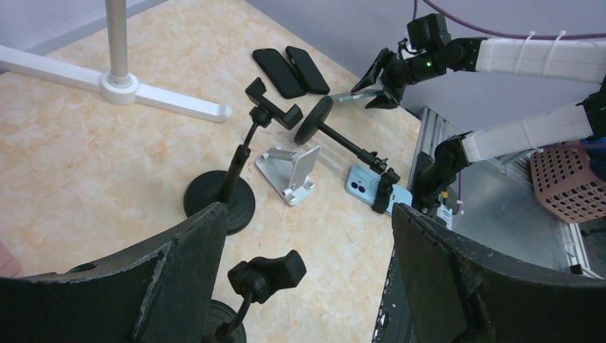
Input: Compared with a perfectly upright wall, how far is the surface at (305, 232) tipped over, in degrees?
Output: Approximately 90 deg.
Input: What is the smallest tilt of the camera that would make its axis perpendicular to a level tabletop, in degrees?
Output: Approximately 40 deg.
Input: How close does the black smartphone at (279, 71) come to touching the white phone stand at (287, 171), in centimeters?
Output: Approximately 18 centimeters.
